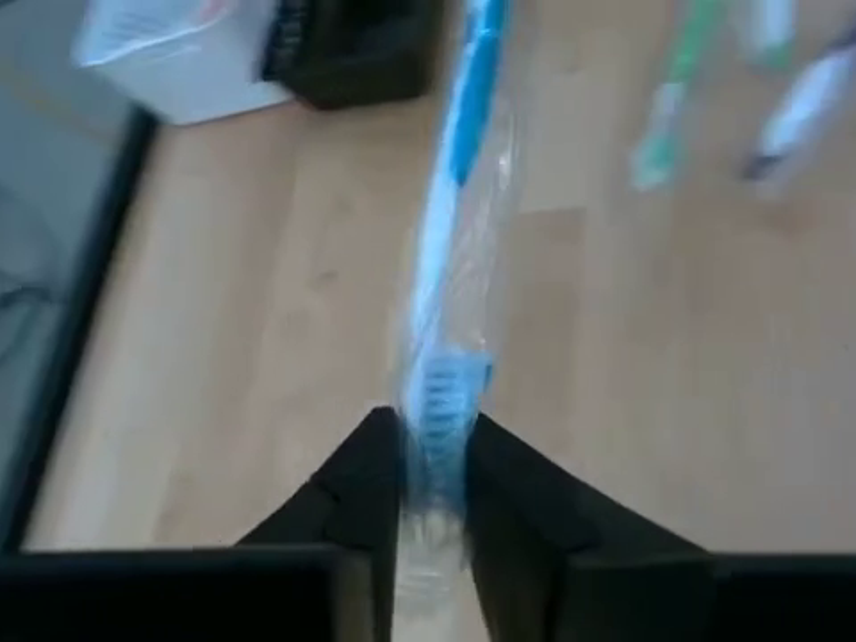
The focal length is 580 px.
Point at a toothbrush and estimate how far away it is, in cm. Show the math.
Pixel: (814, 95)
Endpoints: (801, 74), (837, 100)
Size in pixels = sqrt((837 - 801)**2 + (100 - 74)**2) = 44 px
True size ~ 2.0 cm
Depth = focal length * true size / size in pixels = 580 * 2.0 / 44 = 26.4 cm
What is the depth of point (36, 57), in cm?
258.0
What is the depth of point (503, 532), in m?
0.076
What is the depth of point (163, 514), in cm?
34.5
